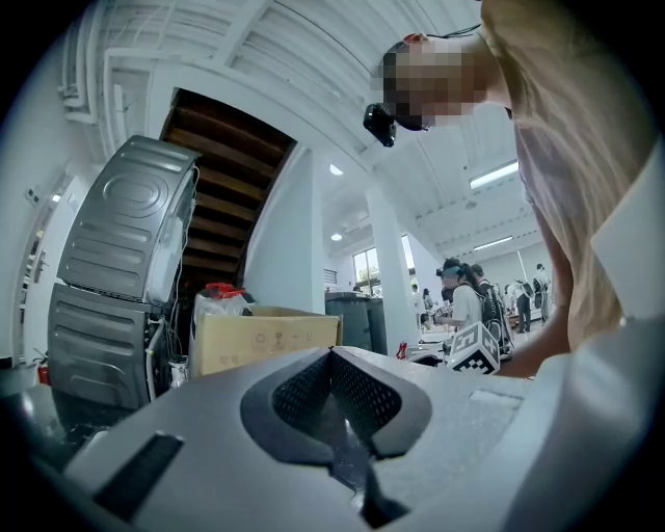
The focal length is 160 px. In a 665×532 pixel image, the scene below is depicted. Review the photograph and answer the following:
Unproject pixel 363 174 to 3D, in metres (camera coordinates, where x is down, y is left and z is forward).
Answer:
(-1.081, -0.358, 1.654)

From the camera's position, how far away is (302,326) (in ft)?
1.785

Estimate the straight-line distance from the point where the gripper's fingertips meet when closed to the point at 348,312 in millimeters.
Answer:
1183

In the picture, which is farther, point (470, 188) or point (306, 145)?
point (470, 188)

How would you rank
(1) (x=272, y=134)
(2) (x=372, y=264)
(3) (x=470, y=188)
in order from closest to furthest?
(1) (x=272, y=134), (3) (x=470, y=188), (2) (x=372, y=264)

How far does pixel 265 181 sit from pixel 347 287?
4786 millimetres

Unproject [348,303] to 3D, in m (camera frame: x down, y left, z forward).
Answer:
(0.305, -0.133, 1.267)

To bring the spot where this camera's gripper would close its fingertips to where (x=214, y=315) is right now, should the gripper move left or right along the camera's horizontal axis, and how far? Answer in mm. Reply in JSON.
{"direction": "left", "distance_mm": 341}

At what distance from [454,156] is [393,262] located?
1.767 metres

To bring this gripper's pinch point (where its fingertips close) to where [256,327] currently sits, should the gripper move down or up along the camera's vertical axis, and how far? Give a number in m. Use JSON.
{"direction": "down", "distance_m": 0.134}

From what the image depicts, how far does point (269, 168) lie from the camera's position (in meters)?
1.491

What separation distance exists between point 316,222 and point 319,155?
2.856 ft

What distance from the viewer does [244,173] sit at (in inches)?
55.06

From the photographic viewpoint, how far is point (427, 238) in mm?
3450

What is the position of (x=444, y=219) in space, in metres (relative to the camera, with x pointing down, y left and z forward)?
(-0.912, -2.157, 2.597)

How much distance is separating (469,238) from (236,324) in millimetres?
5253

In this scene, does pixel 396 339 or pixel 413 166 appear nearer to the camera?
pixel 396 339

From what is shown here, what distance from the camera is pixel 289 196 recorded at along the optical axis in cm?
150.1

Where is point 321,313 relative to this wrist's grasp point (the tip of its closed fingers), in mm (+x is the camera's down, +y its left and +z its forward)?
(225, 72, 808)

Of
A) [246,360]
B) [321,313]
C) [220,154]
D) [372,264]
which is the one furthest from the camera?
[372,264]

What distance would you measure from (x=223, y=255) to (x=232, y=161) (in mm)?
1186

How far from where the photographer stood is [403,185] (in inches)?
83.22

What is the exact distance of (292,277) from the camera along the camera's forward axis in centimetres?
112.0

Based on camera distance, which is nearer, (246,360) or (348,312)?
(246,360)

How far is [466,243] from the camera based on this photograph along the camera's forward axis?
11.868 feet

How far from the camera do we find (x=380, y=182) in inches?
70.64

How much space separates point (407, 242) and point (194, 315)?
637.6cm
